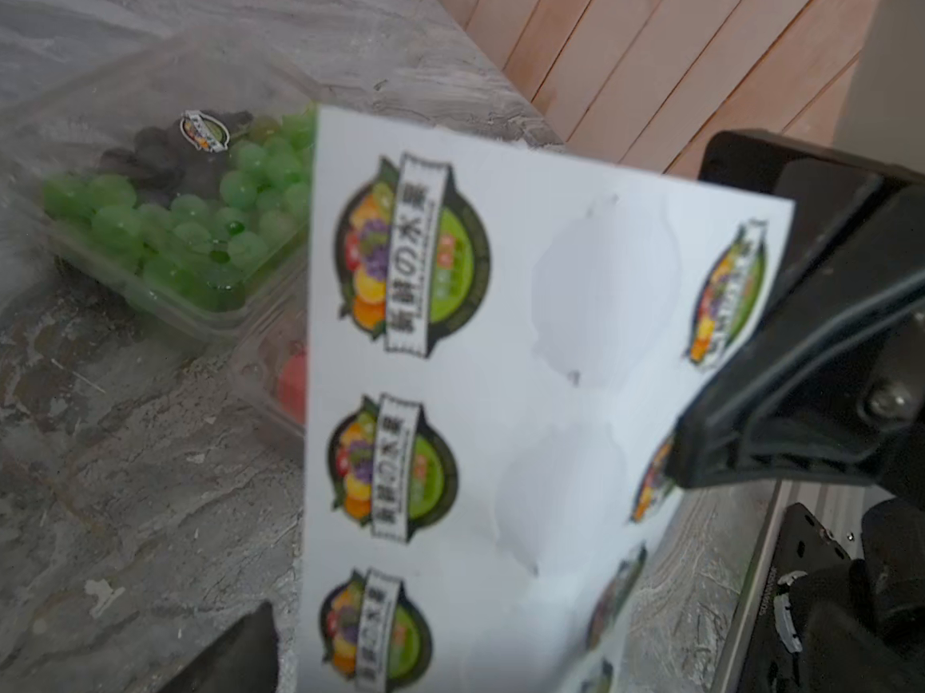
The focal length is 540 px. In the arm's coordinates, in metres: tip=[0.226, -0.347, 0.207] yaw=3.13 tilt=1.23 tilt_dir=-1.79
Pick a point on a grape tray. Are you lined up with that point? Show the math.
Grape tray: at (159, 223)
Spot straight below the gripper: (538, 629)
Offset right in the image ≈ -0.126 m
Offset up in the image ≈ 0.175 m
Image right, in the arm's axes = (cos(yaw), sin(yaw)) = (cos(3.13), sin(3.13)) = (-1.000, 0.012)
Image up, in the arm's axes = (-sin(yaw), cos(yaw)) = (-0.012, -1.000)
Move = offset right * image right + offset up * image up = -0.126 * (-1.000, 0.012) + 0.175 * (-0.012, -1.000) = (0.124, -0.177) m
New position = tip + move = (0.226, -0.347) + (0.124, -0.177) = (0.350, -0.524) m
Length of the move = sqrt(0.124^2 + (-0.177)^2) = 0.216 m
Lined up (within 0.02 m)? 0.216 >= 0.02, so no
